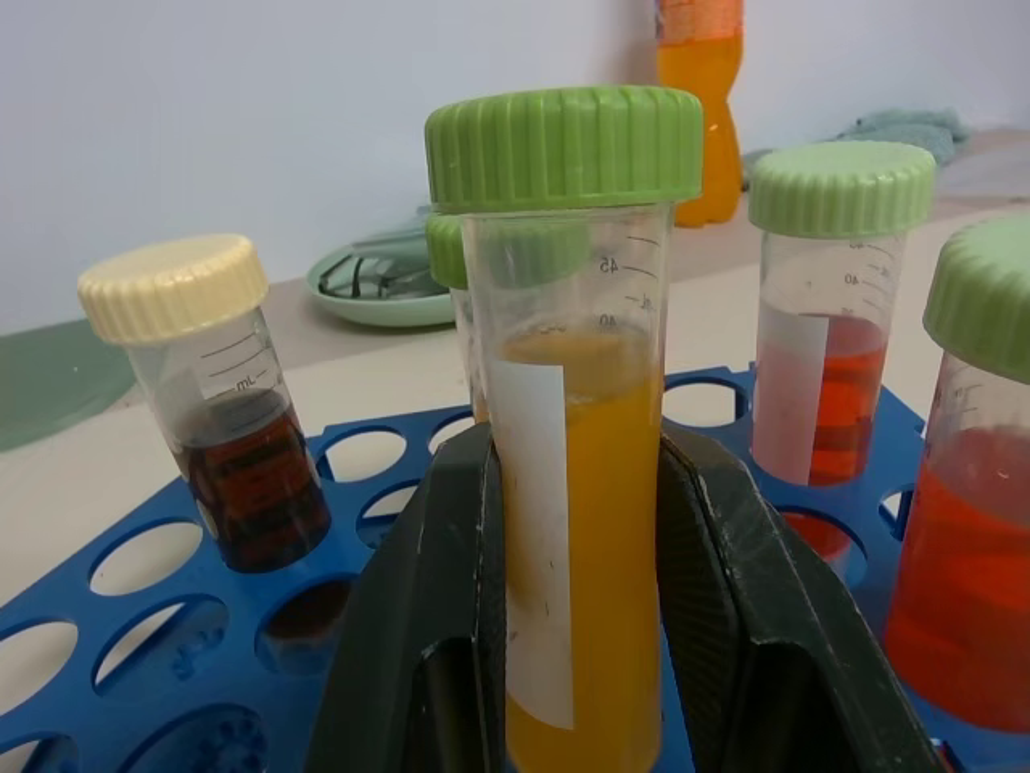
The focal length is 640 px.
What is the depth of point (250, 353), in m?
0.129
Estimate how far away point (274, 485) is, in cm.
14.1
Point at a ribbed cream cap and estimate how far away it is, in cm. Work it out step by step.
Location: (166, 290)
Edge pixels: (88, 315), (258, 261)
Size in pixels = √((258 − 88)² + (315 − 261)²) = 178 px
Actual size ≈ 3.2 cm
Distance from the camera = focal length × actual size / size in pixels = 640 × 3.2 / 178 = 11.5 cm
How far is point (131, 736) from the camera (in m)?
0.112
